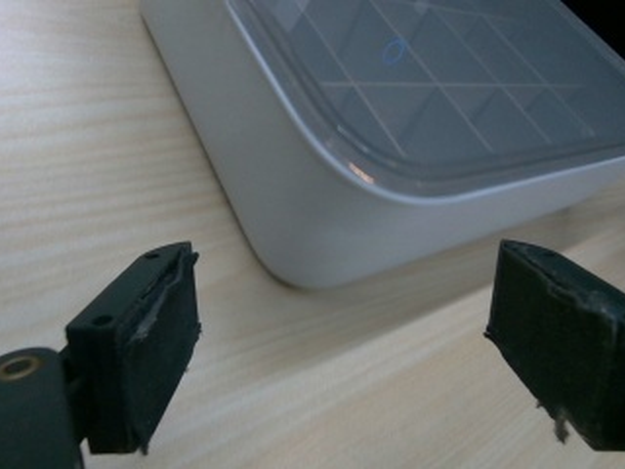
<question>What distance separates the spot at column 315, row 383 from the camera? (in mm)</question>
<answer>Somewhere near 174 millimetres.</answer>
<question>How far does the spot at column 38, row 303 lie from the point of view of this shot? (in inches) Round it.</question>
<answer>The camera is 6 inches from the spot at column 38, row 303.</answer>
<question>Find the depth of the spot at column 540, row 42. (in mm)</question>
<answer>It's roughly 307 millimetres from the lens.</answer>
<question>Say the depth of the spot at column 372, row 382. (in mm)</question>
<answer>185 millimetres.</answer>
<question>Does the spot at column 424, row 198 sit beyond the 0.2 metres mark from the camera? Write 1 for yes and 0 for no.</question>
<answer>0</answer>
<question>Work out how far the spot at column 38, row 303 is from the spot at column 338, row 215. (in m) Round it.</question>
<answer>0.11 metres or so.</answer>
